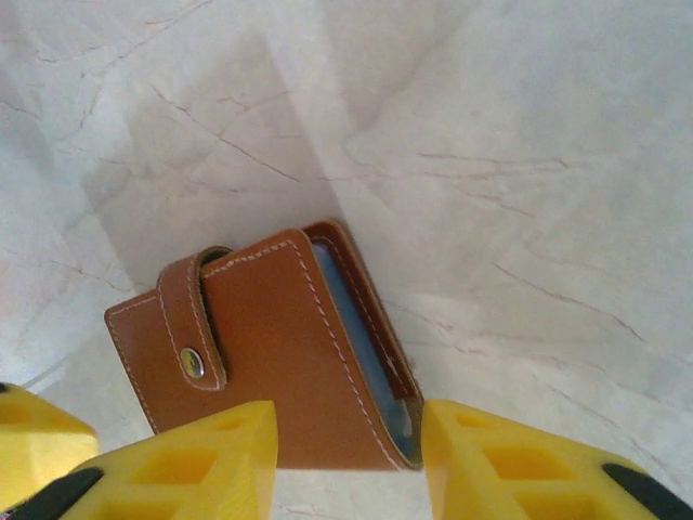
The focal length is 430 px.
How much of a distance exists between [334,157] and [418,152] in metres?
0.02

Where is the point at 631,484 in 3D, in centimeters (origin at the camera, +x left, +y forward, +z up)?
(-4.0, 5.7, -3.0)

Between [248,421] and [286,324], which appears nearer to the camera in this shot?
[248,421]

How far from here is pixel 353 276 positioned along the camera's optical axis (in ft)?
0.38

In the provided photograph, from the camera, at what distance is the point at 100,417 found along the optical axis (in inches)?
9.50

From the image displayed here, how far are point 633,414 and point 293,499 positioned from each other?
134 millimetres

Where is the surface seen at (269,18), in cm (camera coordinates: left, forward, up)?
(1.8, 10.7, 6.1)

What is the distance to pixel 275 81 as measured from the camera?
0.369ft

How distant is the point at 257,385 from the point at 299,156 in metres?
0.07

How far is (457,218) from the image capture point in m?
0.10

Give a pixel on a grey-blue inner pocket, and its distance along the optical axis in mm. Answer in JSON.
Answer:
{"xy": [363, 336], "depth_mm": 116}

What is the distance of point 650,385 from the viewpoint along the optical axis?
9.4cm

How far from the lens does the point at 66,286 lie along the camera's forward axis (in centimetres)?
20.6

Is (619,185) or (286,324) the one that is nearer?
(619,185)

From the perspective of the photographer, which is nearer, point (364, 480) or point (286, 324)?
point (286, 324)

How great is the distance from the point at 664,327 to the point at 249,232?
11.0cm

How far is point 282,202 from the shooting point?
125 millimetres

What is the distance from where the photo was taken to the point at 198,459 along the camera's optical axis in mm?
71
